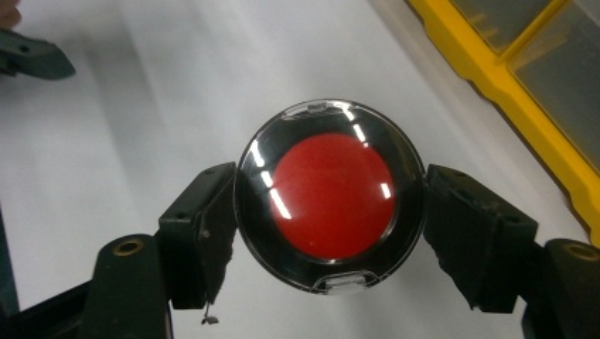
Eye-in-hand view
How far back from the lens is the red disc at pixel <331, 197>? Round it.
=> 8 cm
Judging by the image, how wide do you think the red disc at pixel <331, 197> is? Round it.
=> 3 cm
